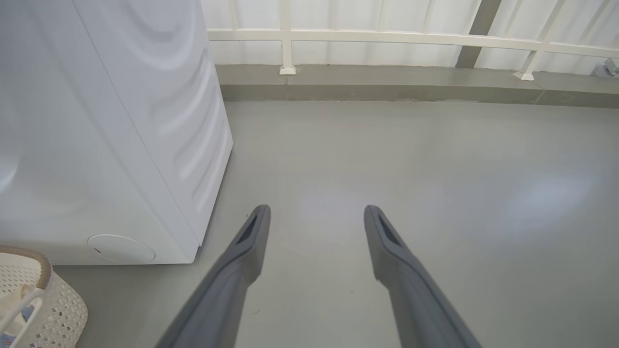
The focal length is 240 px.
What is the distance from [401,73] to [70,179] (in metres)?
1.19

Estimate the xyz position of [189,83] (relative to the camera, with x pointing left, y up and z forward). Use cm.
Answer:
(21.7, 16.7, 43.5)

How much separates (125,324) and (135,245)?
13.6 cm

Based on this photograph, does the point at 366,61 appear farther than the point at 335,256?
Yes

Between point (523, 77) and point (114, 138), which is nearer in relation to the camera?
point (114, 138)

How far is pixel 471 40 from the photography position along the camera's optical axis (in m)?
0.95

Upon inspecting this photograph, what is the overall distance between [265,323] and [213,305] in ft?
1.35

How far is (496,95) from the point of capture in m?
1.01

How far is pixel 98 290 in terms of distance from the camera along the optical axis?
0.44 meters

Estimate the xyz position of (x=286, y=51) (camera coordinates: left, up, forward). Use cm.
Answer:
(9.0, 49.6, 96.4)

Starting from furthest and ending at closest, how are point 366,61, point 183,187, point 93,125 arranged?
1. point 366,61
2. point 183,187
3. point 93,125

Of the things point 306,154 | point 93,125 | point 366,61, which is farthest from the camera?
point 366,61

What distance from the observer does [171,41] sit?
370 millimetres

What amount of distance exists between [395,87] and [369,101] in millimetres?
120

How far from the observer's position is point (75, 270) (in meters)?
0.46

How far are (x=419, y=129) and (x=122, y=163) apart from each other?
2.820 ft

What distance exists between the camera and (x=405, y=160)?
0.73 meters

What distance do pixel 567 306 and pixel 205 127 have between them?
0.80 meters

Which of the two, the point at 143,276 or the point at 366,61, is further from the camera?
the point at 366,61

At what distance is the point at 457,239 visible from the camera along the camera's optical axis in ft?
1.73

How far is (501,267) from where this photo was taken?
478mm

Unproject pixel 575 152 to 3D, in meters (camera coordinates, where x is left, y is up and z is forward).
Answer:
(-0.897, 0.074, 0.760)

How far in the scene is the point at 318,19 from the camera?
0.94 metres
